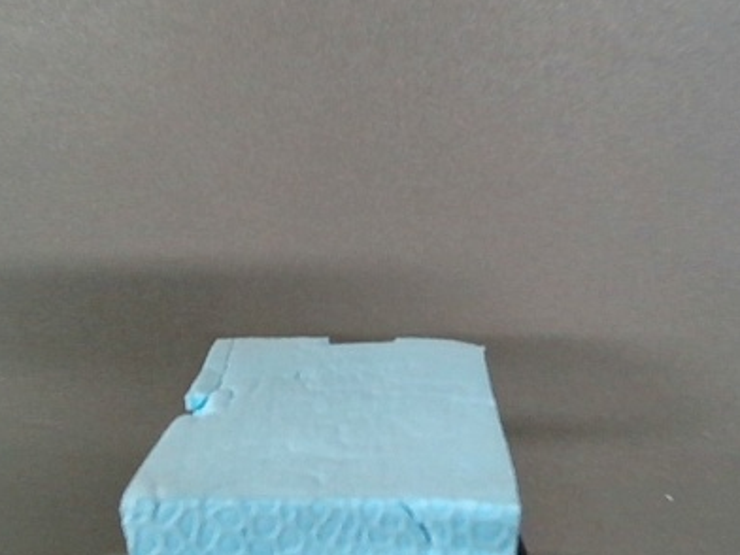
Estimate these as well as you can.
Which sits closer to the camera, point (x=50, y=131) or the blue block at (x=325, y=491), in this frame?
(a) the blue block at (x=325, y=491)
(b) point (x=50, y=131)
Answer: a
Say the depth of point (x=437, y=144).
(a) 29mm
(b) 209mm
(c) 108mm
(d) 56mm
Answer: b
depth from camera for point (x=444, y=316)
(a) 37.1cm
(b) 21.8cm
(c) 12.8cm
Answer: b
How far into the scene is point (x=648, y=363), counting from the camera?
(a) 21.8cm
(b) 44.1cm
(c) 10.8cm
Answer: a
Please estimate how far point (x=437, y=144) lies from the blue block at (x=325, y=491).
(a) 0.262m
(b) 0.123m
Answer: b
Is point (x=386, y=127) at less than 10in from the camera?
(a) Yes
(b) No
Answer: a
